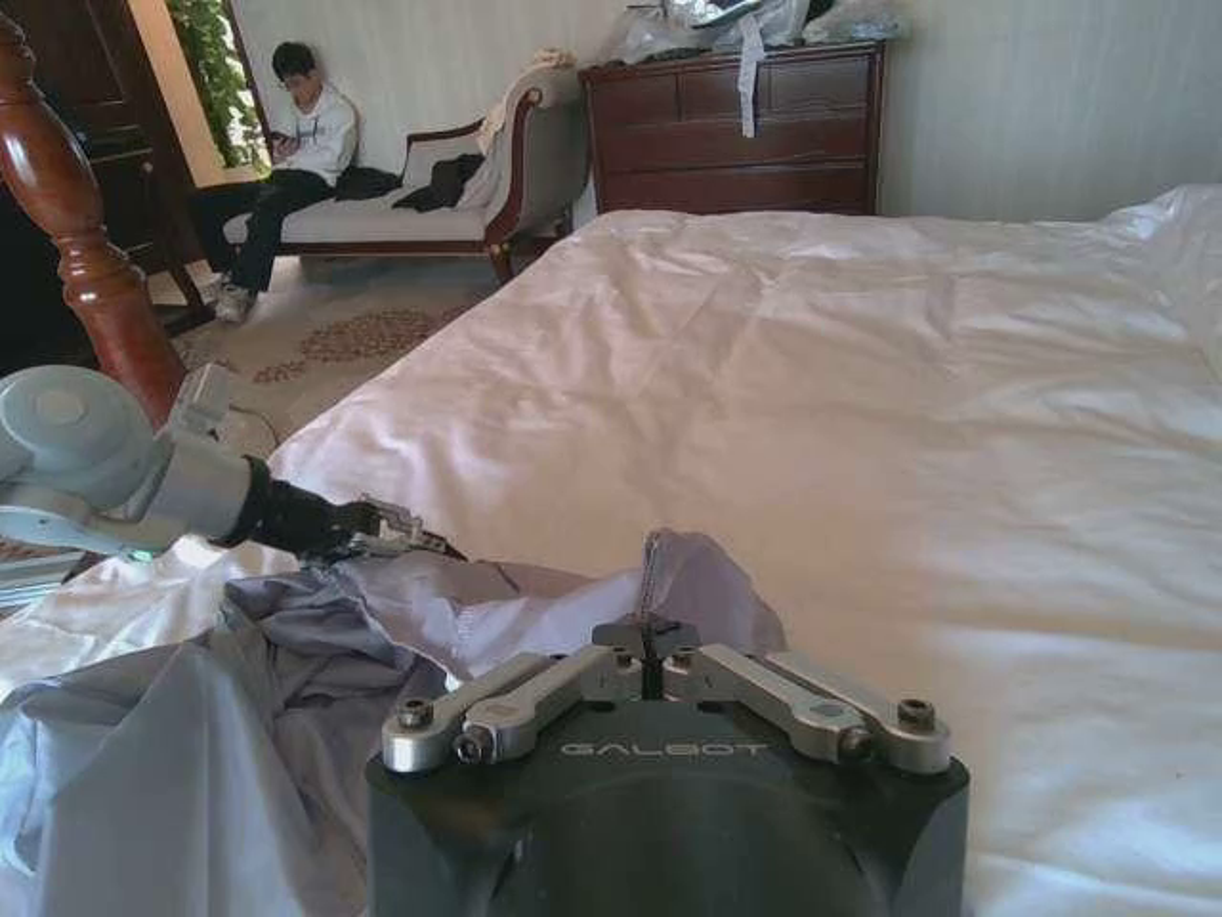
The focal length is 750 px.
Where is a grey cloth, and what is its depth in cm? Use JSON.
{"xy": [180, 778], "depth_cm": 43.0}
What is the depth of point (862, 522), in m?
0.67
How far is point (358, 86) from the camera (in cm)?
396.7
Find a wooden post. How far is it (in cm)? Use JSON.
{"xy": [44, 167], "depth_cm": 80.5}
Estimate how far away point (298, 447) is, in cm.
91.3
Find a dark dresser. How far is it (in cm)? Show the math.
Position in the image: (673, 151)
Edges: (590, 127), (879, 127)
Size in the image = 879 - 590 = 289 px
True size ~ 114.6 cm
Distance = focal length * true size / size in the image = 750 * 114.6 / 289 = 297.4 cm
